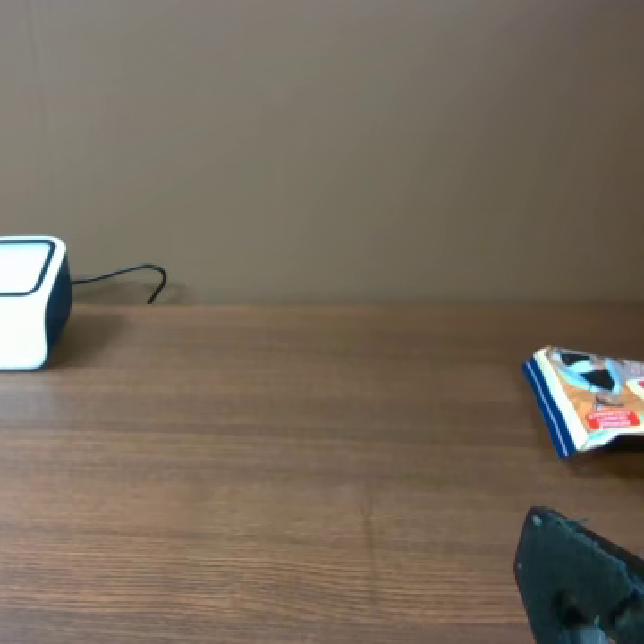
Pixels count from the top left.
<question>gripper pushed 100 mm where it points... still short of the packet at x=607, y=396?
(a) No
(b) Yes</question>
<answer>(b) Yes</answer>
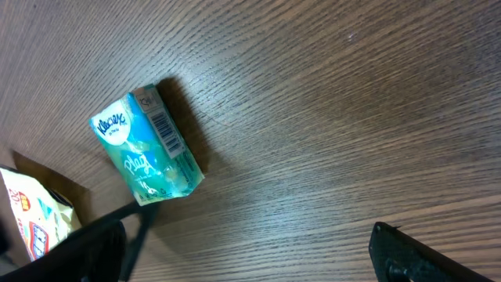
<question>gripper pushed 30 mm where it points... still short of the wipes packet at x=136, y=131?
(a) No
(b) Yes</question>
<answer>(b) Yes</answer>
